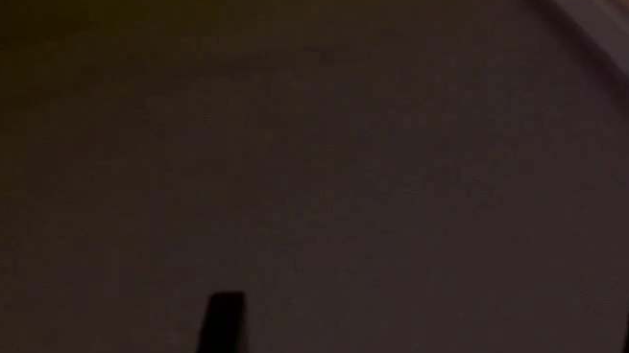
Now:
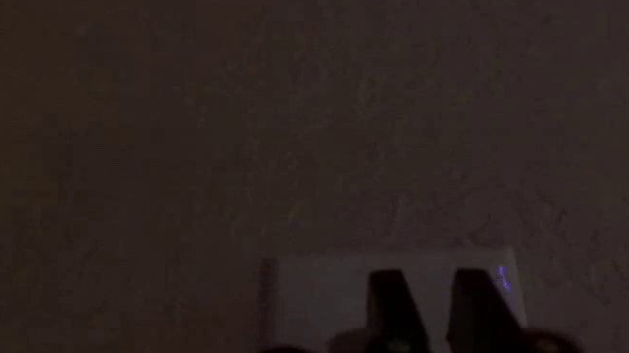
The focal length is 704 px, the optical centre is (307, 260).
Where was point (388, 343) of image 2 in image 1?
on the gripper
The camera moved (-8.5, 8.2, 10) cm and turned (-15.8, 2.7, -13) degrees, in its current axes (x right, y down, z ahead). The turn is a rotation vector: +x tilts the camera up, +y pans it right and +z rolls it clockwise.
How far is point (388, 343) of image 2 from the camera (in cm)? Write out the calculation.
Match in image 1: it moves with the camera, so can't triangulate
Depth ~ 12.9 cm
